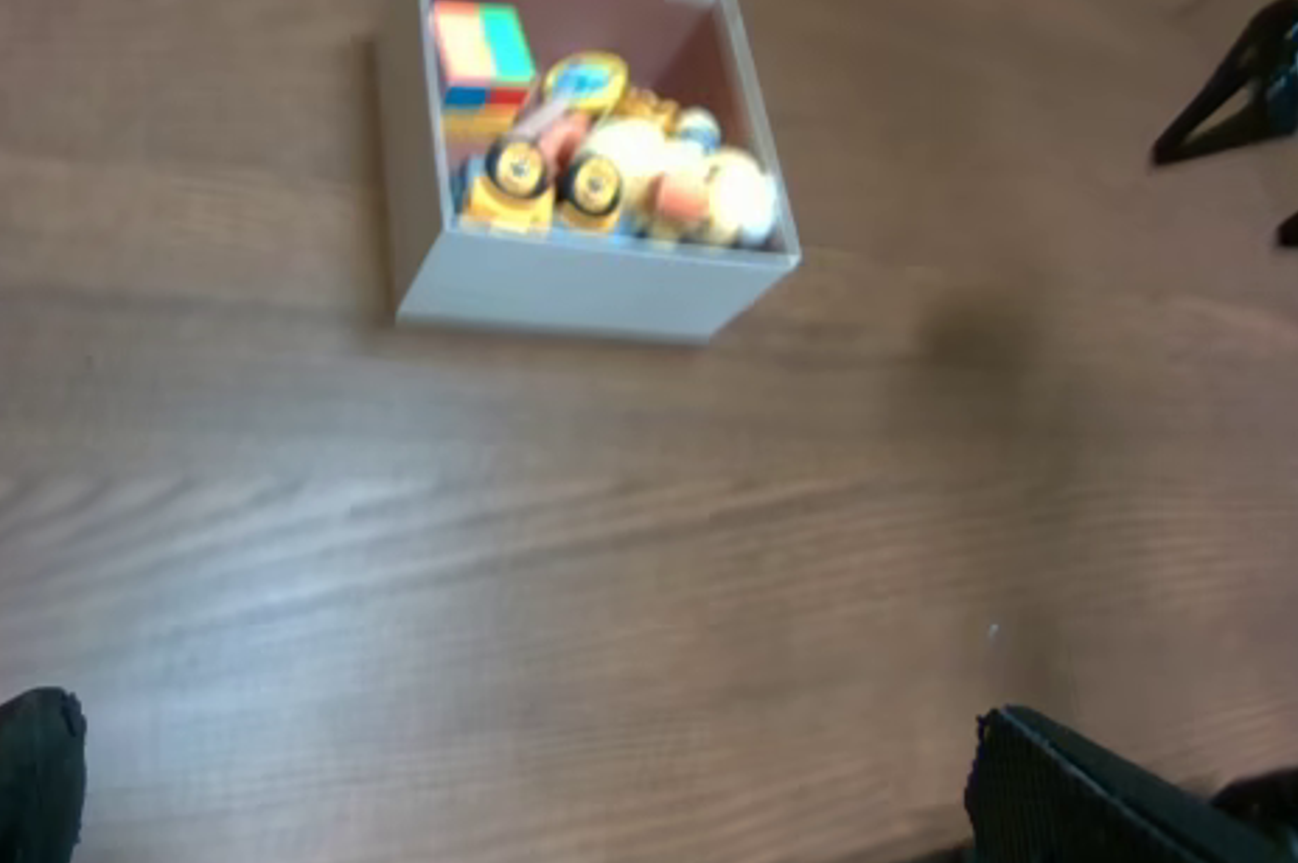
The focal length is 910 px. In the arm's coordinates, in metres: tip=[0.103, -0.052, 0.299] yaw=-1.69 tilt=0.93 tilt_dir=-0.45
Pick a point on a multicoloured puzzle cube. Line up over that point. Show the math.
Multicoloured puzzle cube: at (489, 65)
Spot straight below the gripper: (210, 786)
Error right in the picture ≈ 0.088 m
Error up in the picture ≈ 0.358 m
Picture right, in the arm's axes = (cos(yaw), sin(yaw)) = (cos(-1.69), sin(-1.69)) = (-0.119, -0.993)
Picture up, in the arm's axes = (-sin(yaw), cos(yaw)) = (0.993, -0.119)
Move = error right * picture right + error up * picture up = 0.088 * (-0.119, -0.993) + 0.358 * (0.993, -0.119) = (0.345, -0.130) m
Goal = tip + move = (0.103, -0.052) + (0.345, -0.130) = (0.448, -0.182) m
Length of the move = sqrt(0.345^2 + (-0.130)^2) = 0.369 m
Lined up already (within 0.02 m)? 0.369 >= 0.02, so no
